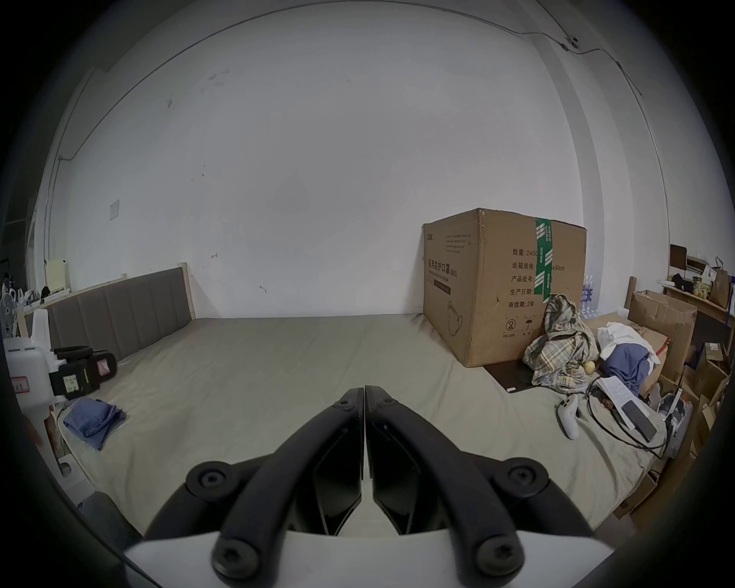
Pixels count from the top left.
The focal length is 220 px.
> What's the range from the camera to the spot at (368, 332)? Roughly is fine. Use a full sentence.
From the lens, the spot at (368, 332) is about 950 mm away.
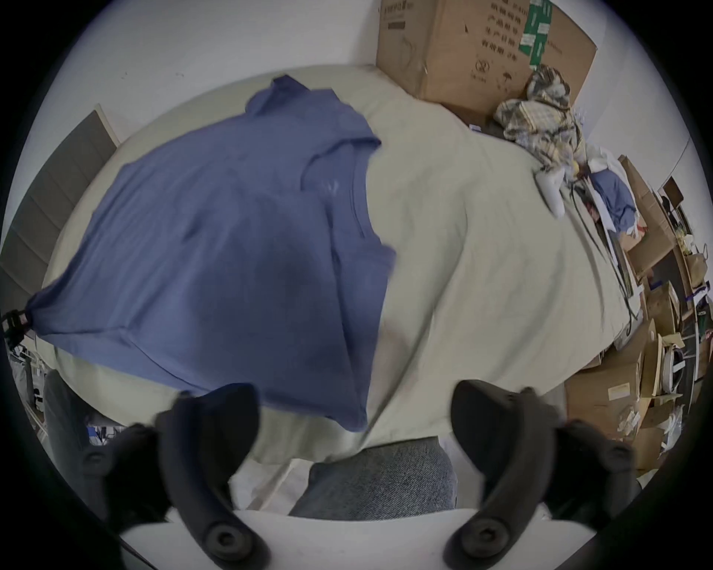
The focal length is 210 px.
> What's the range from the camera to the spot at (317, 144)? Roughly is fine. Use a full sentence.
From the lens, the spot at (317, 144) is about 221 mm away.
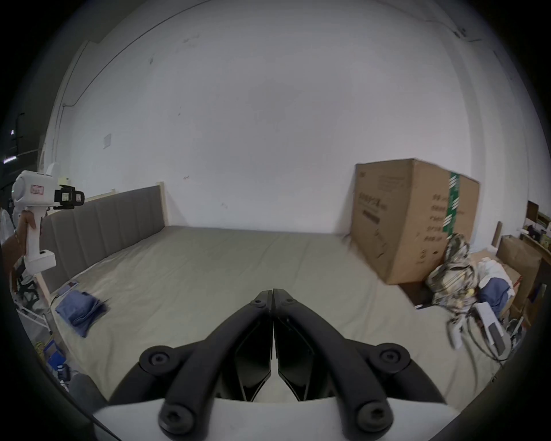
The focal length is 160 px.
> What's the range from the camera to the spot at (309, 160)? Roughly is fine. Use a full sentence.
From the lens, the spot at (309, 160) is about 1008 mm away.
